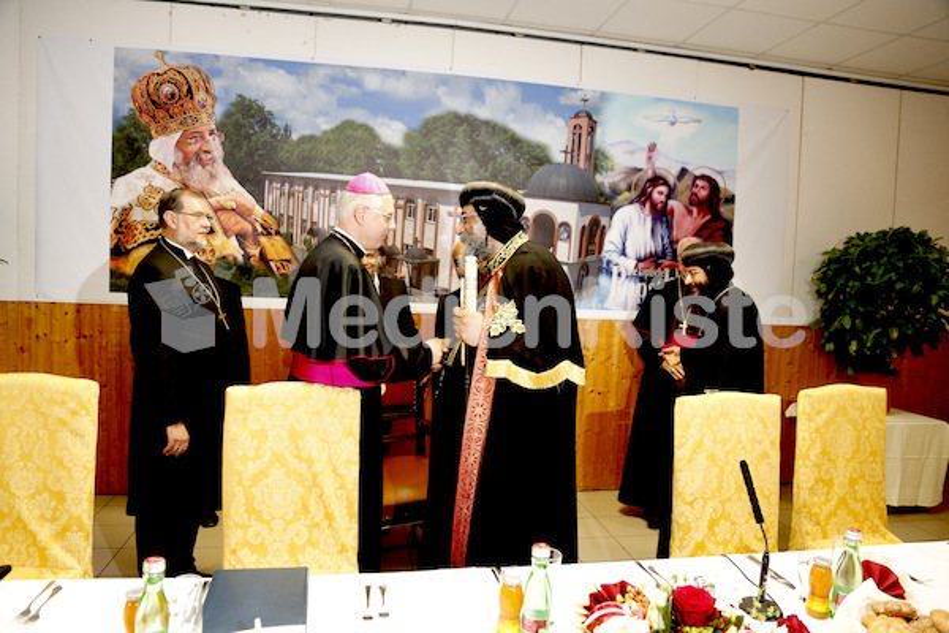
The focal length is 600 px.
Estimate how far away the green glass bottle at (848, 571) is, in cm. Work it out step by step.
Edge pixels: (856, 528), (832, 615)
True span ≈ 20.9 cm
Span in pixels = √((856 − 832)² + (615 − 528)²) = 90 px
Depth = focal length × true span / span in pixels = 600 × 20.9 / 90 = 139.3 cm
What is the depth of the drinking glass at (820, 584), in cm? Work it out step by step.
Edge pixels: (822, 556), (817, 618)
True span ≈ 14.4 cm
Span in pixels = √((822 − 817)² + (618 − 556)²) = 62 px
Depth = focal length × true span / span in pixels = 600 × 14.4 / 62 = 139.4 cm
